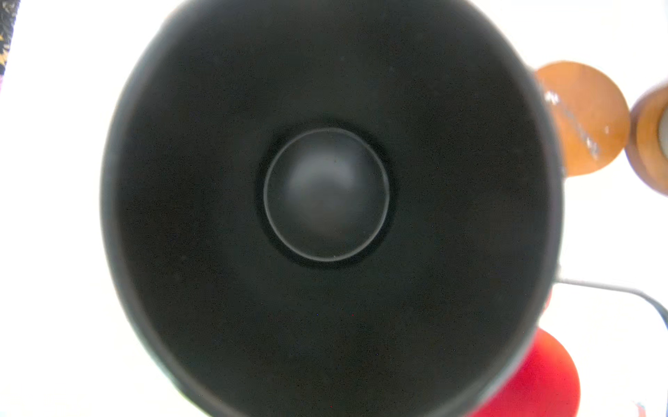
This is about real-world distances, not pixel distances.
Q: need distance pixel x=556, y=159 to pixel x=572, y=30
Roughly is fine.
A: Around 0.31m
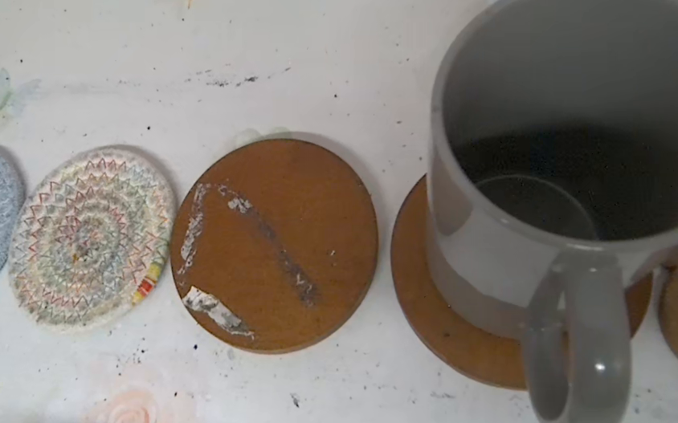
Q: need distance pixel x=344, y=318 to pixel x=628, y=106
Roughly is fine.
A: Around 0.14m
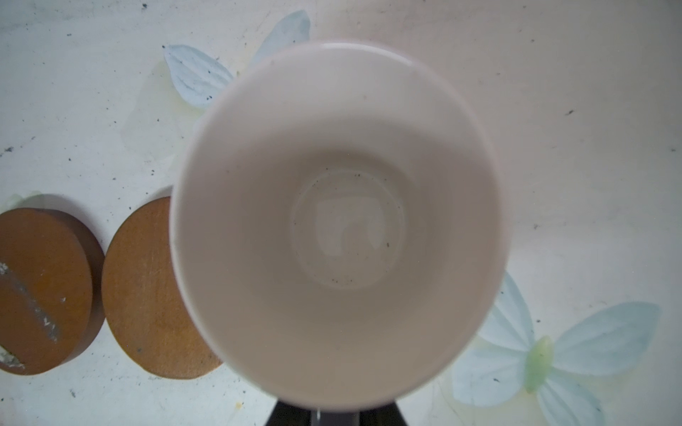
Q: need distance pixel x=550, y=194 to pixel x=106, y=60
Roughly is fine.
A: Around 0.31m
